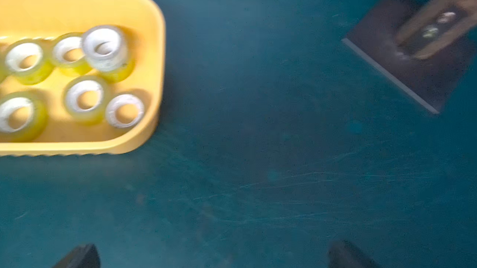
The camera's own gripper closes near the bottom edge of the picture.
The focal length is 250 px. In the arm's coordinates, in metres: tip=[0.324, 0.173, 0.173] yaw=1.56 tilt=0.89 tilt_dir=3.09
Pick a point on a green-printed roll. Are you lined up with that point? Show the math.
Green-printed roll: pixel (89, 83)
Where the gripper would land if it went straight down: (198, 253)
Gap right in the picture ≈ -0.128 m
Gap up in the picture ≈ 0.162 m
Picture right, in the arm's axes = (cos(yaw), sin(yaw)) = (cos(1.56), sin(1.56)) = (0.011, 1.000)
Picture up, in the arm's axes = (-sin(yaw), cos(yaw)) = (-1.000, 0.011)
Move = gap right × picture right + gap up × picture up = -0.128 × (0.011, 1.000) + 0.162 × (-1.000, 0.011) = (-0.163, -0.126) m
Target = tip + move = (0.324, 0.173) + (-0.163, -0.126) = (0.161, 0.047) m
Length of the move = √((-0.163)² + (-0.126)²) = 0.206 m
Lined up (within 0.02 m)? 0.206 ≥ 0.02, so no
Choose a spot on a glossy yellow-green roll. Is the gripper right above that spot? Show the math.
Glossy yellow-green roll: pixel (25, 129)
Where the gripper would land if it went straight down: (198, 253)
Gap right in the picture ≈ -0.179 m
Gap up in the picture ≈ 0.106 m
Picture right, in the arm's axes = (cos(yaw), sin(yaw)) = (cos(1.56), sin(1.56)) = (0.011, 1.000)
Picture up, in the arm's axes = (-sin(yaw), cos(yaw)) = (-1.000, 0.011)
Move = gap right × picture right + gap up × picture up = -0.179 × (0.011, 1.000) + 0.106 × (-1.000, 0.011) = (-0.108, -0.178) m
Target = tip + move = (0.324, 0.173) + (-0.108, -0.178) = (0.216, -0.005) m
Length of the move = √((-0.108)² + (-0.178)²) = 0.208 m
Lined up (within 0.02 m)? 0.208 ≥ 0.02, so no
